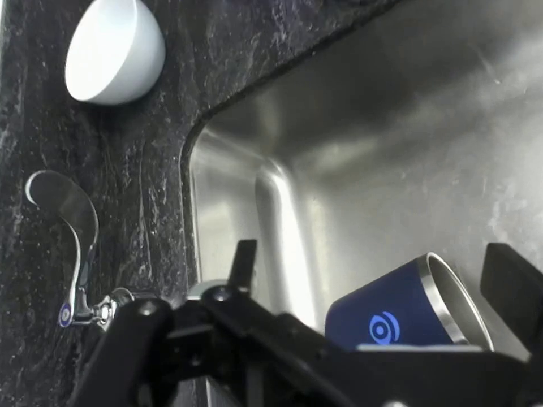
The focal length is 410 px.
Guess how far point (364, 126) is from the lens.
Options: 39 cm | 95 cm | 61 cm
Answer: 39 cm
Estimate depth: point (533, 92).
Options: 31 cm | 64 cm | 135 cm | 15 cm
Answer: 31 cm
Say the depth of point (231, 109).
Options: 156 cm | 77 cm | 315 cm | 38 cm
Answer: 38 cm
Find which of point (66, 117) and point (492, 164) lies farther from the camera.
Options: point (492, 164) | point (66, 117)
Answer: point (66, 117)
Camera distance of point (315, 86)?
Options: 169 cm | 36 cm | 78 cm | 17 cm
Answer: 36 cm
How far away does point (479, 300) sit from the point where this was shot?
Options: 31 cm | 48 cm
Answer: 31 cm
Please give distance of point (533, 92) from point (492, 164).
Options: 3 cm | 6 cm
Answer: 6 cm
